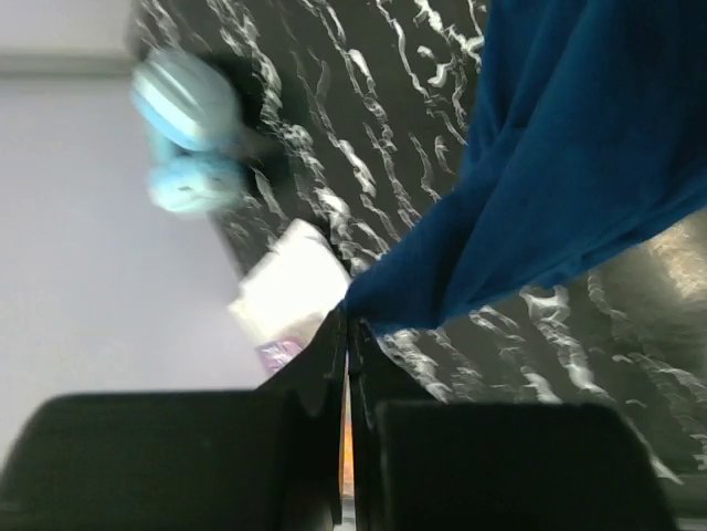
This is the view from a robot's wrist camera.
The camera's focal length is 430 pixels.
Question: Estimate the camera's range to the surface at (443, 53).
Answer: Its depth is about 29.5 centimeters.

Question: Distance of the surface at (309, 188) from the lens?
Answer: 43.5 centimeters or so.

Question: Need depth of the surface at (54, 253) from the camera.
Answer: Around 51.7 centimeters.

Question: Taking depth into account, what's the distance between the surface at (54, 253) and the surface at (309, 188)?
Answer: I'd say 33.5 centimeters.

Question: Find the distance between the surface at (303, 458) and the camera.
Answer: I'd say 4.6 centimeters.

